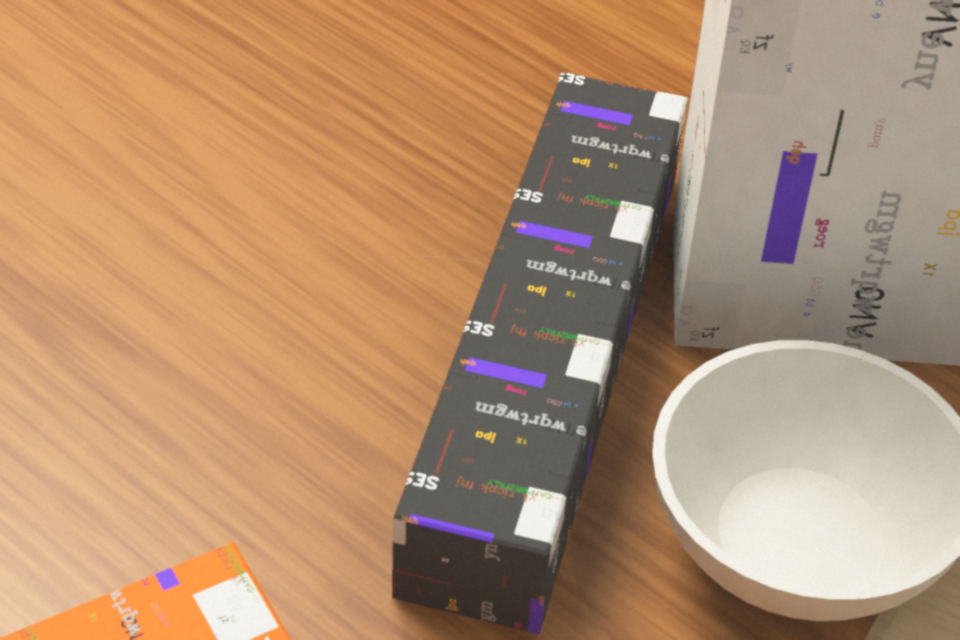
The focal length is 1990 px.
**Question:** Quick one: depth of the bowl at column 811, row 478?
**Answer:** 55.3 cm.

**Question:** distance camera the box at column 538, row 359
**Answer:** 53.7 cm.

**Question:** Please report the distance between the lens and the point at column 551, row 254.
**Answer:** 56.5 cm.

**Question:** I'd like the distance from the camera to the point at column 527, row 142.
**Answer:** 65.1 cm.

